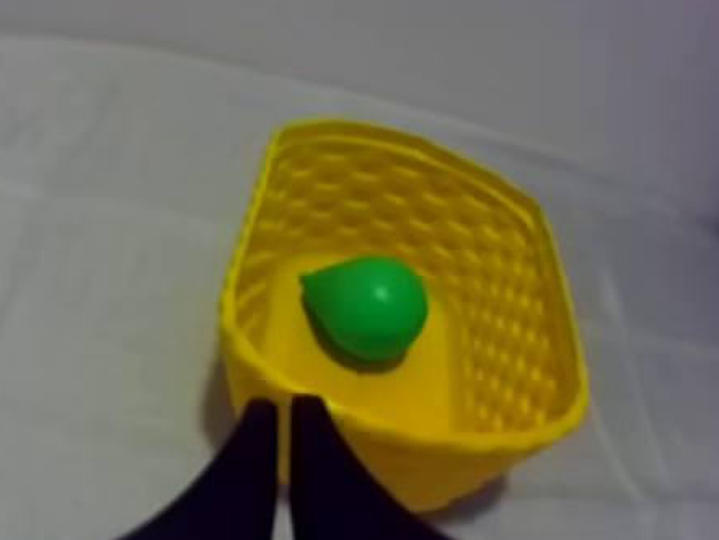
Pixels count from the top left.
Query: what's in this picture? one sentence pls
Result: A yellow basket with a green teardrop-shaped object inside sits on a pale cloth-like surface, with dark gripper tips at the bottom edge.
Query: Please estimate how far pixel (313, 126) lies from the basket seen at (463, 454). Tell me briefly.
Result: 21.3 centimeters or so.
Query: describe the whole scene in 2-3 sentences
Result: A yellow basket with a woven-look texture stands on a whitish, slightly creased surface, and a smooth green teardrop-shaped item rests on its floor. Two dark gripper fingers reach in from the bottom of the frame, by the near rim. The image is dim and a bit blurry, with a plain greyish background.
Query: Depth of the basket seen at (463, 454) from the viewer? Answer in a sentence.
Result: I'd estimate 24.7 centimeters.
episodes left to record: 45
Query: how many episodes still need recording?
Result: There are 45 episodes left to record.
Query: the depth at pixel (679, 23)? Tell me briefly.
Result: 57.7 centimeters.
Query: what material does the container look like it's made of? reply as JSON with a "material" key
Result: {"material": "plastic"}
